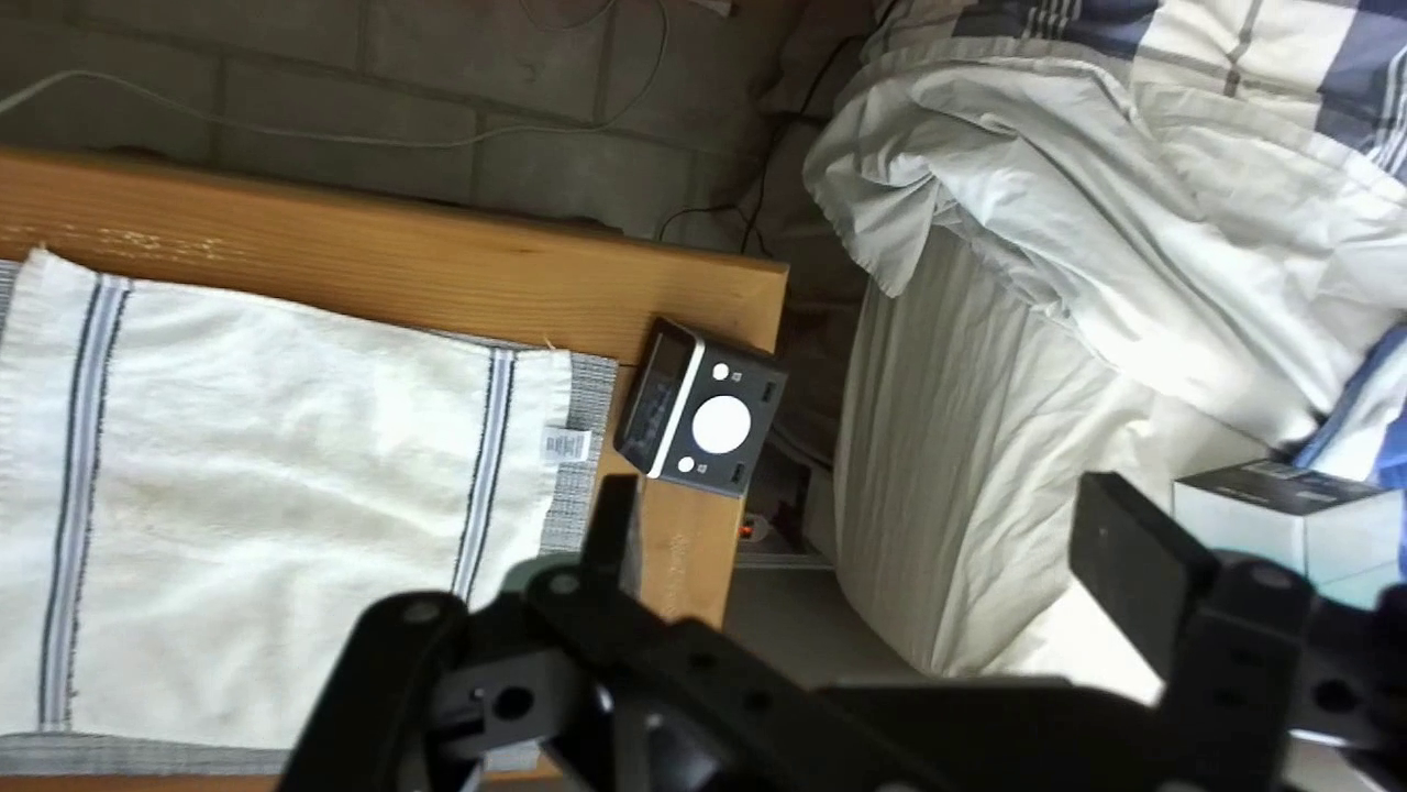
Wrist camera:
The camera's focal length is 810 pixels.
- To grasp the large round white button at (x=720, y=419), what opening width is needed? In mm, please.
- 40 mm
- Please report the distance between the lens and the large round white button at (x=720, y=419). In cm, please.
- 53.3 cm
